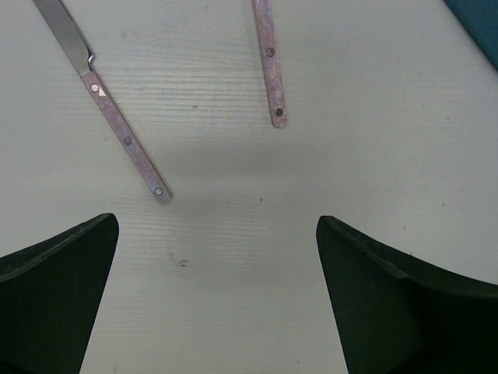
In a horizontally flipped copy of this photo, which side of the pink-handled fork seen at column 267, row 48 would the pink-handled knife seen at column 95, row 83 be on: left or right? right
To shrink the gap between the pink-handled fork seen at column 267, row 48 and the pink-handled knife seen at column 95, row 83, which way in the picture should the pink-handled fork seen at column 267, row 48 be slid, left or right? left
